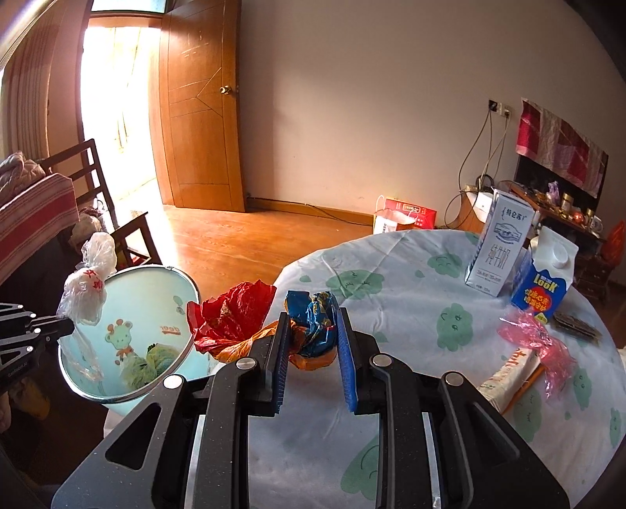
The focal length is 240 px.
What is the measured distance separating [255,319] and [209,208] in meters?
2.001

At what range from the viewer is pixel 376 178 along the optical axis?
5.048ft

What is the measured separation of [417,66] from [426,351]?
5.281ft

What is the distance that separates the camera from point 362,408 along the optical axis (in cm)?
6.4

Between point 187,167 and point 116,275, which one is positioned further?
point 187,167

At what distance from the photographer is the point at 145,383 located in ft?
0.874

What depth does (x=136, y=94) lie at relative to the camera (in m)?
2.125

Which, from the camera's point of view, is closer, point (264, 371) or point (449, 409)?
point (449, 409)

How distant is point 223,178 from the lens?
173.8 cm

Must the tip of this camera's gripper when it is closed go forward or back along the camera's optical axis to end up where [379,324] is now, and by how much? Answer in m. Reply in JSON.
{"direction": "forward", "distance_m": 0.094}

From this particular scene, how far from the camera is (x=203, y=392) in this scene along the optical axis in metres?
0.065

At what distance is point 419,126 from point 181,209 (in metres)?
2.056

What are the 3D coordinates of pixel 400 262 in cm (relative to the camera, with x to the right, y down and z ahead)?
(11.9, 0.8, 30.4)

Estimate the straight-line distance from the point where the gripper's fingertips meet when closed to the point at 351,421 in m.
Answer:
0.092

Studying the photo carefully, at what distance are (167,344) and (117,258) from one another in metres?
1.176

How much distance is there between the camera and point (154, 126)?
63.64 inches

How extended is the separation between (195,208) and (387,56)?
195.1 centimetres

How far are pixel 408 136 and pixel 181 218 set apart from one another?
6.067 feet

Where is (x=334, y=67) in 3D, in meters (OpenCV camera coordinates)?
(0.158, -1.212, 1.198)

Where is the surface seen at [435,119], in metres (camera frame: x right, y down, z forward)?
(0.786, -0.861, 1.184)

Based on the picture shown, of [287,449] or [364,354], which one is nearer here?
[364,354]

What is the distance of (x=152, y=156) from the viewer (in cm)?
181.4

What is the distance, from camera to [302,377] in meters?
0.175

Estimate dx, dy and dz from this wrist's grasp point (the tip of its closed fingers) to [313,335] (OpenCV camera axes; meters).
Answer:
(0.001, 0.001, -0.017)

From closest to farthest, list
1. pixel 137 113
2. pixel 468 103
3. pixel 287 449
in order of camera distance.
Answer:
pixel 287 449 → pixel 468 103 → pixel 137 113

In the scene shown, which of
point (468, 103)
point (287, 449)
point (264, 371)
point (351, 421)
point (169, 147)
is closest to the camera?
point (264, 371)

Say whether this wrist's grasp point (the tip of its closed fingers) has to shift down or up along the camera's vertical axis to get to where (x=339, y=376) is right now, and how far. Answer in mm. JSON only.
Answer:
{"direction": "down", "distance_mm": 60}
